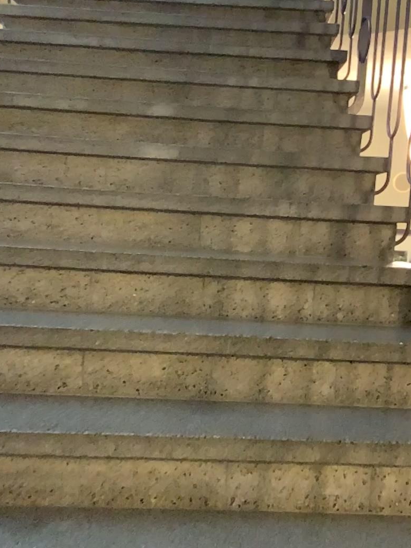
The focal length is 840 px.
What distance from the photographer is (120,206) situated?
2.61 metres

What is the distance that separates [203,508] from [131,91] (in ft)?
6.45

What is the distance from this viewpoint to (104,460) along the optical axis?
169cm

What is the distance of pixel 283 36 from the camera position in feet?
13.0

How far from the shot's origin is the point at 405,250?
2.52 meters

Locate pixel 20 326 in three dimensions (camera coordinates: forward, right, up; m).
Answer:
(1.98, -0.43, -0.12)

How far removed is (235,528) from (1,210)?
1.36 m

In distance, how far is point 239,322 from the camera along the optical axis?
222cm

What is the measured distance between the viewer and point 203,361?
2012 millimetres

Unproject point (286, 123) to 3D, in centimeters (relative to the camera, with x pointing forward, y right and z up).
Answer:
(319, 31, 56)

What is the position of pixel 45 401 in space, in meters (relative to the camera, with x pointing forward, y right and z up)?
(1.92, -0.37, -0.29)

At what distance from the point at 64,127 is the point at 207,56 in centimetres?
98

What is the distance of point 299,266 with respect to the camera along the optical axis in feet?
7.64

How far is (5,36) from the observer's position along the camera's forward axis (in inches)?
147

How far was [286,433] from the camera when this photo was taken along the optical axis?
1786 mm
